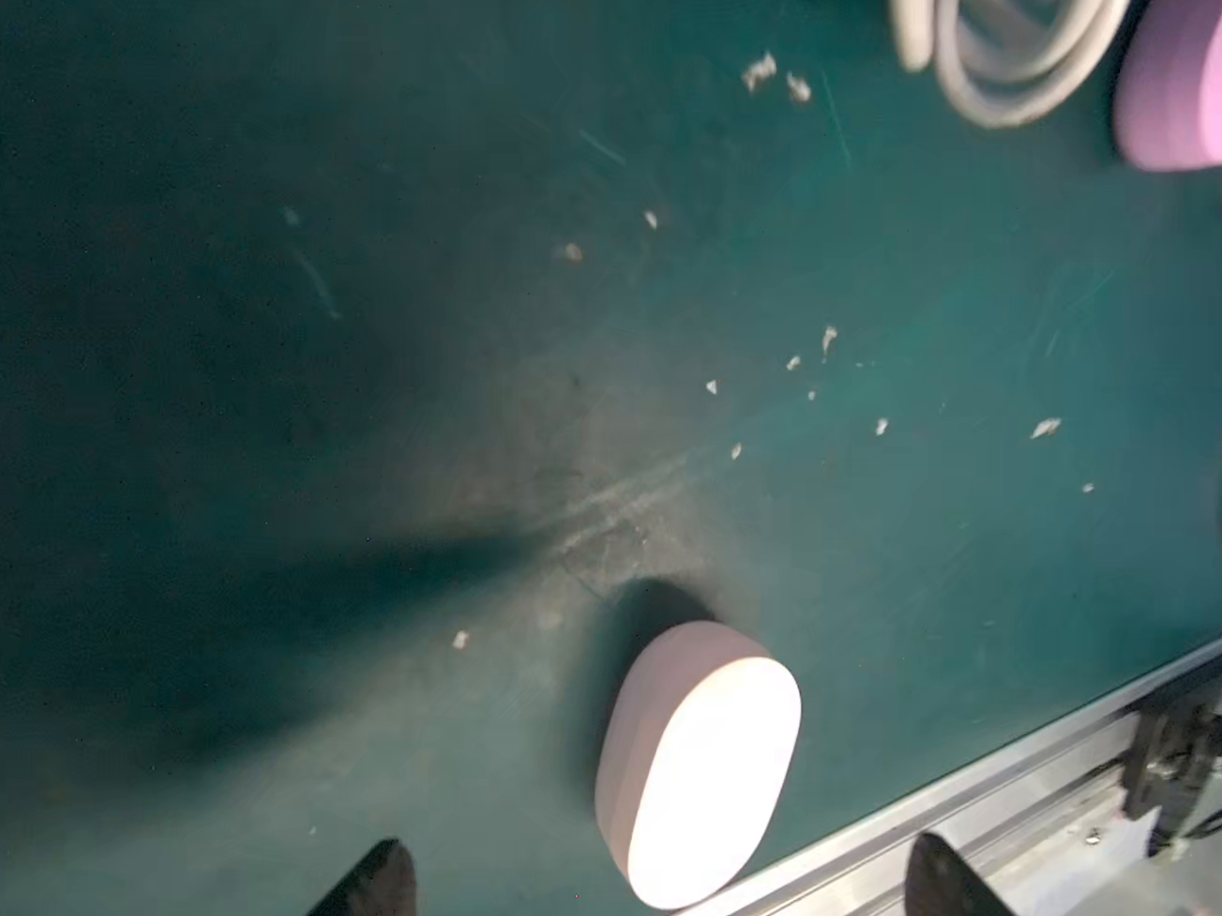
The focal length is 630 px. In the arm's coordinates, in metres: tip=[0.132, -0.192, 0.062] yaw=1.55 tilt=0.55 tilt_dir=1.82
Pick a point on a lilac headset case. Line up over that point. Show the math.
Lilac headset case: at (1204, 42)
Spot straight below the gripper: (536, 666)
Gap right in the picture ≈ 0.175 m
Gap up in the picture ≈ 0.127 m
Picture right, in the arm's axes = (cos(yaw), sin(yaw)) = (cos(1.55), sin(1.55)) = (0.021, 1.000)
Picture up, in the arm's axes = (-sin(yaw), cos(yaw)) = (-1.000, 0.021)
Move = gap right · picture right + gap up · picture up = 0.175 · (0.021, 1.000) + 0.127 · (-1.000, 0.021) = (-0.123, 0.178) m
New position = tip + move = (0.132, -0.192) + (-0.123, 0.178) = (0.009, -0.014) m
Distance to move = √((-0.123)² + 0.178²) = 0.216 m
Lined up to begin with (within 0.02 m)? 0.216 ≥ 0.02, so no
